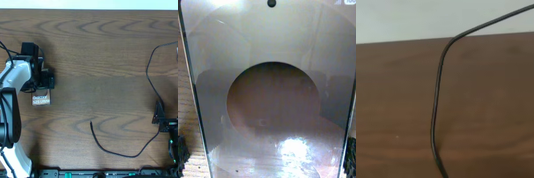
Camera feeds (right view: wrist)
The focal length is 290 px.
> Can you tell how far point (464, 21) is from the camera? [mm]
598
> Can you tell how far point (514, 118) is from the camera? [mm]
374
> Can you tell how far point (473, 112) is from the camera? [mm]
389
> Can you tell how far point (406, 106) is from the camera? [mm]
415
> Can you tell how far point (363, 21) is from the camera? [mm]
603
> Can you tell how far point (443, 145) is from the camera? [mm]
345
